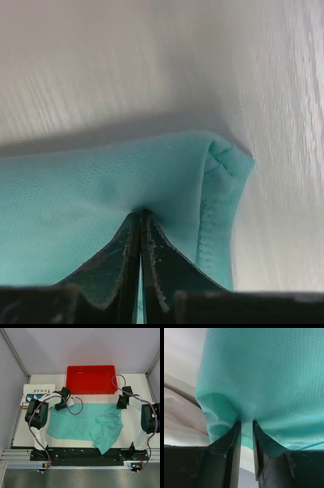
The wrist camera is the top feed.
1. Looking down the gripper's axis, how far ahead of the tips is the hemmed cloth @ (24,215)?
5 millimetres
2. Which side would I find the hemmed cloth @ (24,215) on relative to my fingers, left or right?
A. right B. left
B
